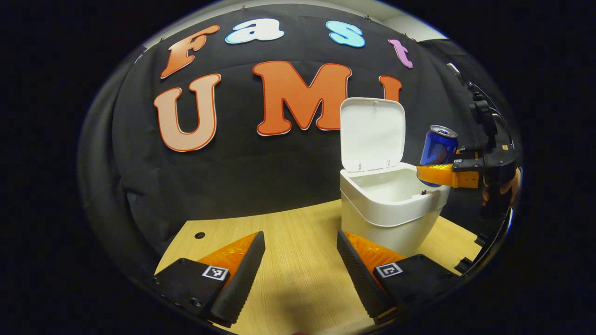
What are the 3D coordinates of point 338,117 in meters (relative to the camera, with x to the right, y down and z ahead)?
(0.152, -0.229, 0.511)

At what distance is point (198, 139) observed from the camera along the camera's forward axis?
0.437 meters

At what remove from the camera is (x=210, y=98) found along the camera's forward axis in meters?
0.389

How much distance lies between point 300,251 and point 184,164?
55.4 centimetres

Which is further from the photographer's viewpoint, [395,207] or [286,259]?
[286,259]

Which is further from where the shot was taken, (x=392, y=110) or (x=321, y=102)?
(x=321, y=102)

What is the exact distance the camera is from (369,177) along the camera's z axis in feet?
1.096

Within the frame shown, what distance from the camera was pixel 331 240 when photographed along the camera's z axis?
17.75 inches

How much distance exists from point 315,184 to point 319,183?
0.020 metres

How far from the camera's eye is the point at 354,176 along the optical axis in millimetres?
329

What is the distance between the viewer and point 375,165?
350mm

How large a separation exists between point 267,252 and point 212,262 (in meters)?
0.414

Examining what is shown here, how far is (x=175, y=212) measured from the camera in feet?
1.671

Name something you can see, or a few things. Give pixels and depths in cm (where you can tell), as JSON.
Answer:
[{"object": "bin", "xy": [388, 210], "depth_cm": 18.2}, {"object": "table", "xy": [288, 232], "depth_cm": 51.6}, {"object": "can", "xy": [438, 146]}]

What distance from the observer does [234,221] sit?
23.31 inches

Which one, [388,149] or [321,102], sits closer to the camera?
[388,149]

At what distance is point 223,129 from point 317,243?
0.545 metres

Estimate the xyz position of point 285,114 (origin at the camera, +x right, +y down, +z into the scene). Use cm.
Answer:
(-4.1, -21.9, 47.2)
